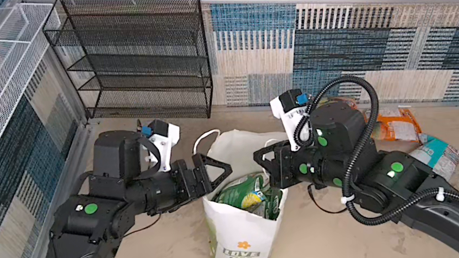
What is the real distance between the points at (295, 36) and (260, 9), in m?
0.127
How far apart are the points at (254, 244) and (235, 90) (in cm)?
57.9
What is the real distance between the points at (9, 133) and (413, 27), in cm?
102.4
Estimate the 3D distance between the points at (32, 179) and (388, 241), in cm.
87.0
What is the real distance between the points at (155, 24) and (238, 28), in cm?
21.4
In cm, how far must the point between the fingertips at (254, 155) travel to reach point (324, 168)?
16.3
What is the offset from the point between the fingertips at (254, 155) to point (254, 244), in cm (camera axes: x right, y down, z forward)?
-0.2, 17.0, 6.0
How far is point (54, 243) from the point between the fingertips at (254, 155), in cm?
34.3
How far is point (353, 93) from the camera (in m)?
1.265
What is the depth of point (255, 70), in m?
1.183
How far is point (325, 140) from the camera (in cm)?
54.8
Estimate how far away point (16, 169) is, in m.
0.936
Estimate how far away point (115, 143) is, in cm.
54.5
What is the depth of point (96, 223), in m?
0.502
